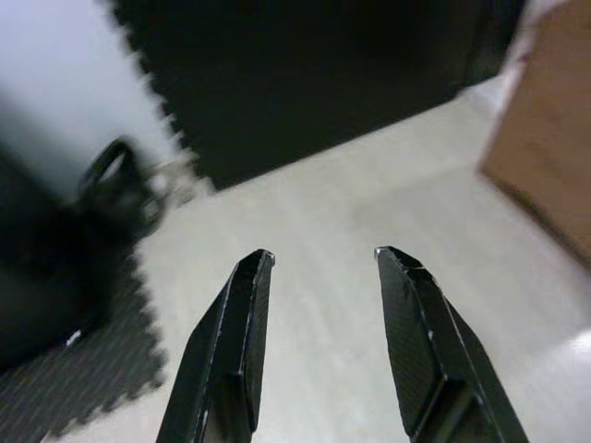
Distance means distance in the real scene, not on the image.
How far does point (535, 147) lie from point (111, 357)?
1051 mm

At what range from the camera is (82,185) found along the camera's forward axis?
87.3 cm

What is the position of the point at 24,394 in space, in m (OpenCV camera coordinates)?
(-0.619, 0.390, 0.845)

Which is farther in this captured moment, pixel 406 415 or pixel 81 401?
pixel 81 401

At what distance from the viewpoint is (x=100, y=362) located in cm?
86.5

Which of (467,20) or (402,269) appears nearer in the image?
(402,269)

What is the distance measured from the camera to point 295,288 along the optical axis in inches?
34.58

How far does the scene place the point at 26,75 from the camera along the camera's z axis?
0.792m

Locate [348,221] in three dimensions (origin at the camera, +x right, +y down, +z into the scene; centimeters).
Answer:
(12.0, 0.1, 94.4)

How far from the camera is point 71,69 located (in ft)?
2.662

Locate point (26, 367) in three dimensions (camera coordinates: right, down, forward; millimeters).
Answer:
(-637, 342, 874)

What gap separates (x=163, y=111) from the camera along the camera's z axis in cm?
86.5

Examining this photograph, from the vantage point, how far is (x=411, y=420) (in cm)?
8.5

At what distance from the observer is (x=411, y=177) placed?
98.7 cm

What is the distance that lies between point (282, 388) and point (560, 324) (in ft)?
1.946

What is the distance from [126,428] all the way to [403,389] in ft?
2.950

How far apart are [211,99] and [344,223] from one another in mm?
431

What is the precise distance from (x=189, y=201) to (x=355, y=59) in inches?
23.10

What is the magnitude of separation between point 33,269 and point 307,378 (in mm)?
603

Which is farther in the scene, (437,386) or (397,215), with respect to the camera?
(397,215)

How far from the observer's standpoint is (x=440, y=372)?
6.6 centimetres
